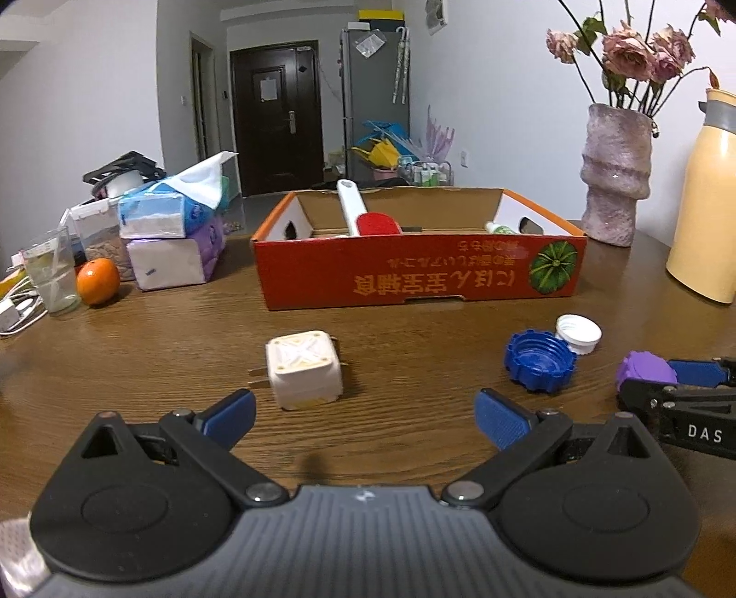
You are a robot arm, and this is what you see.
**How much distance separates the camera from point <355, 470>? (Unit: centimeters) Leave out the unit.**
17.4

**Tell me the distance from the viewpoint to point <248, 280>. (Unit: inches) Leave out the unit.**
15.1

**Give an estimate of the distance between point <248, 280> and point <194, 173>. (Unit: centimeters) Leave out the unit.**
16.0

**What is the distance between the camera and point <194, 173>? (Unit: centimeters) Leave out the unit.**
37.2

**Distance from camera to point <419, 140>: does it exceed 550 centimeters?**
nope

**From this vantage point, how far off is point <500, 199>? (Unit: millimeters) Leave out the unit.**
492

